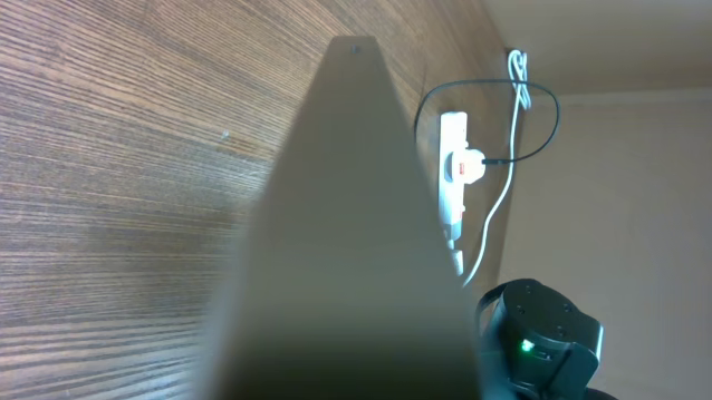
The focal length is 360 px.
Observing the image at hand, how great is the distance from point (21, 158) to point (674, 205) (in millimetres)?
1026

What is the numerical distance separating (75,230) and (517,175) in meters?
0.97

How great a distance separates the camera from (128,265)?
0.737ft

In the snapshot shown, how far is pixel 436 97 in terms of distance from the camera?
21.09 inches

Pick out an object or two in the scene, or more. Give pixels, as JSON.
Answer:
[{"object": "phone", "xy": [345, 245]}]

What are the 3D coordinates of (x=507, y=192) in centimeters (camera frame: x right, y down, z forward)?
(38.4, -2.0, 91.6)

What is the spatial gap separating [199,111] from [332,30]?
0.16 m

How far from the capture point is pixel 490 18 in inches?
26.60

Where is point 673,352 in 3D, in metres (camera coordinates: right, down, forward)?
(0.645, 0.311, 0.725)

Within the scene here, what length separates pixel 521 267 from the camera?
0.92 meters

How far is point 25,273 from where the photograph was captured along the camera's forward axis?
0.18 metres

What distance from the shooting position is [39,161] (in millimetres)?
185

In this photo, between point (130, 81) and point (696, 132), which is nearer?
point (130, 81)

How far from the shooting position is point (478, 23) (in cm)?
63.4

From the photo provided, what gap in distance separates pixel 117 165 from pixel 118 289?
0.08m

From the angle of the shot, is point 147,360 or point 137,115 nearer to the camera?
point 137,115

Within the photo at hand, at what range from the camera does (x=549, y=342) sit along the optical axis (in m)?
0.23

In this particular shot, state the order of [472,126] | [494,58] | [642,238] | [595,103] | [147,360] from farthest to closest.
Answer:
[595,103] > [642,238] > [494,58] > [472,126] > [147,360]
